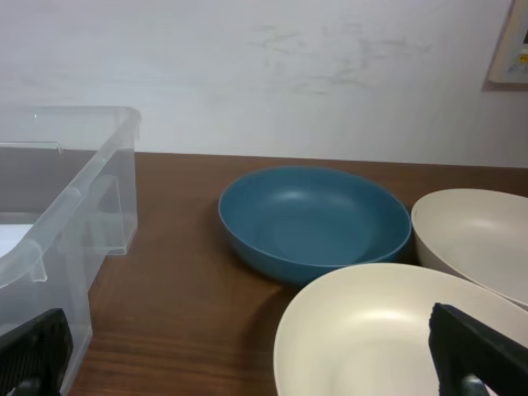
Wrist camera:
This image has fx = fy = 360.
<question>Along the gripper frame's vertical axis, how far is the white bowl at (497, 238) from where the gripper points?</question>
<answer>down 14.4 cm</answer>
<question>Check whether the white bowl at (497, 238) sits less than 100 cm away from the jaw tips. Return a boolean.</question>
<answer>true</answer>
